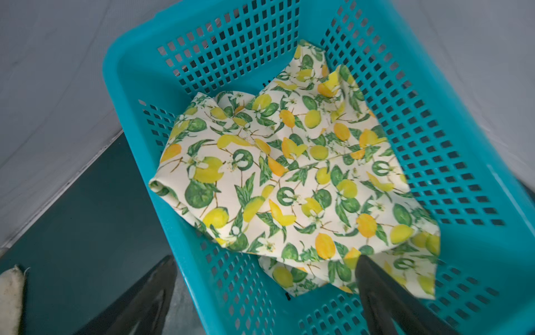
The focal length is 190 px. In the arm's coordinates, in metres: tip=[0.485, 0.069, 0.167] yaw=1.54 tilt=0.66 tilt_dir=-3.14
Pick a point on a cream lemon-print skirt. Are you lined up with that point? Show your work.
Cream lemon-print skirt: pixel (289, 174)
Spot straight below the gripper: (264, 238)
Error right in the picture: about 0.026 m
Error up in the picture: about 0.060 m
Picture right, in the arm's axes = (cos(yaw), sin(yaw)) = (cos(1.54), sin(1.54)) = (0.031, 1.000)
Picture up, in the arm's axes = (-sin(yaw), cos(yaw)) = (-1.000, 0.031)
Move = error right * picture right + error up * picture up = 0.026 * (0.031, 1.000) + 0.060 * (-1.000, 0.031) = (-0.059, 0.028) m
New position = tip + move = (0.485, 0.069) + (-0.059, 0.028) = (0.426, 0.097) m
Length of the move = sqrt((-0.059)^2 + 0.028^2) = 0.065 m
Lined up (within 0.02 m)? 0.065 >= 0.02, so no
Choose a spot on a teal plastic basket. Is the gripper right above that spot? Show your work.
Teal plastic basket: pixel (231, 43)
Spot straight below the gripper: (264, 238)
Error right in the picture: about -0.038 m
Error up in the picture: about 0.202 m
Picture right, in the arm's axes = (cos(yaw), sin(yaw)) = (cos(1.54), sin(1.54)) = (0.031, 1.000)
Picture up, in the arm's axes = (-sin(yaw), cos(yaw)) = (-1.000, 0.031)
Move = error right * picture right + error up * picture up = -0.038 * (0.031, 1.000) + 0.202 * (-1.000, 0.031) = (-0.203, -0.032) m
New position = tip + move = (0.485, 0.069) + (-0.203, -0.032) = (0.282, 0.037) m
Length of the move = sqrt((-0.203)^2 + (-0.032)^2) = 0.206 m
Lined up (within 0.02 m)? 0.206 >= 0.02, so no
